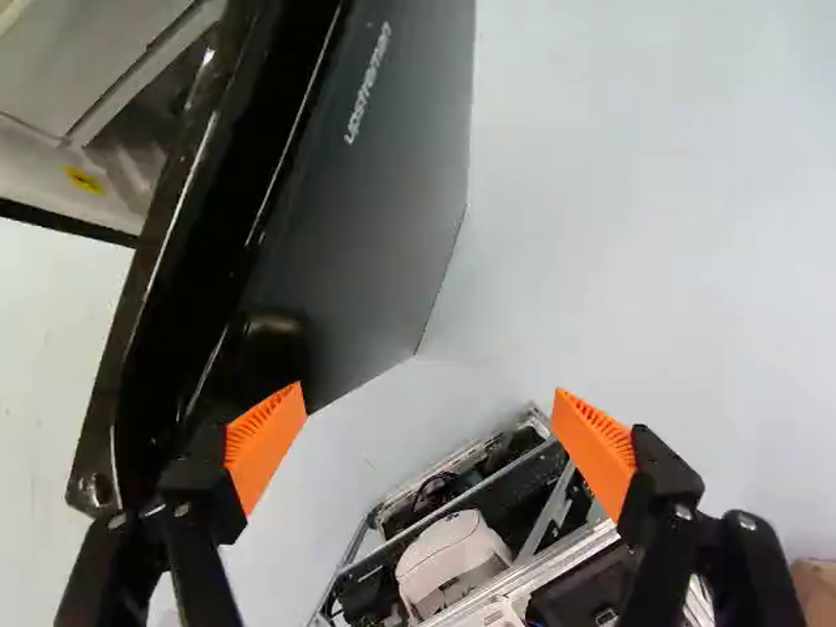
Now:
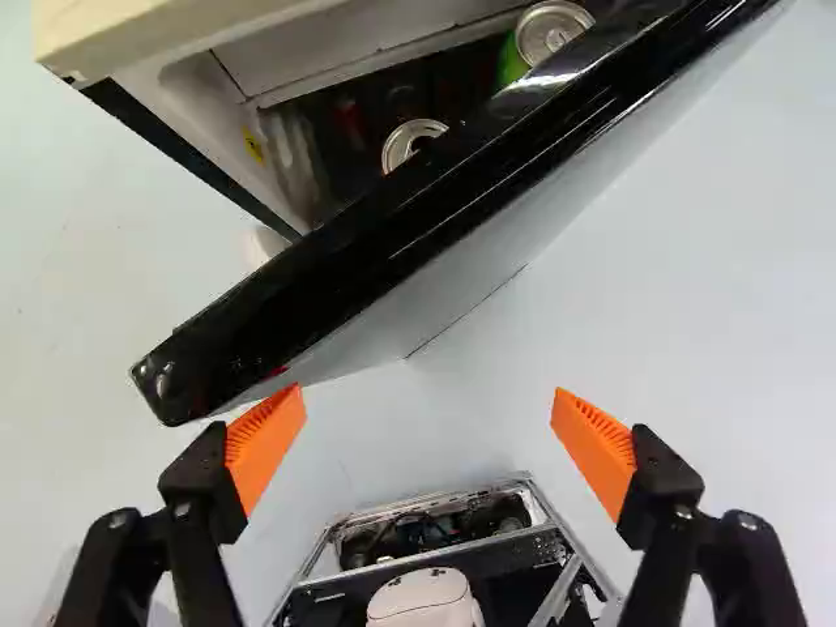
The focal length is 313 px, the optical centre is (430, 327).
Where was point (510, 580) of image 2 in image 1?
[529, 503]
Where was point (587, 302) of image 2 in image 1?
[537, 221]
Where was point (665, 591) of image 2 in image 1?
on the gripper
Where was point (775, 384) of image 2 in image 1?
[756, 229]
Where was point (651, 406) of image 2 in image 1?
[635, 298]
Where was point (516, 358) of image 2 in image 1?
[488, 300]
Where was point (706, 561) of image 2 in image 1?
on the gripper
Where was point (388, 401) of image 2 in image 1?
[383, 385]
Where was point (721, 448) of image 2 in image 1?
[721, 313]
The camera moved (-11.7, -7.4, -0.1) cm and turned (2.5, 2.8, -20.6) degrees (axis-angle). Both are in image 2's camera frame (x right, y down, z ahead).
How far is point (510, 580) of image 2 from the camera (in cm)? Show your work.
In image 1: (529, 503)
Lens distortion: small
With the camera's turn undone = (529, 503) rotated by (-2.5, -2.8, 20.6) degrees = (444, 541)
Disparity in x = 444 - 510 = -66 px
Pixels from centre = 444 - 430 = 14 px
Depth = (focal length * move right - pixels from centre * move ahead) / disparity = (313 * (-11.7) - 14 * (-0.1)) / (-66) = (-3662.1 - (-1.4)) / (-66) = -3660.7 / (-66) = 55.5 cm
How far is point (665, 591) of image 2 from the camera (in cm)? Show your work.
In image 1: it moves with the camera, so can't triangulate
Estimated depth ≈ 8.1 cm
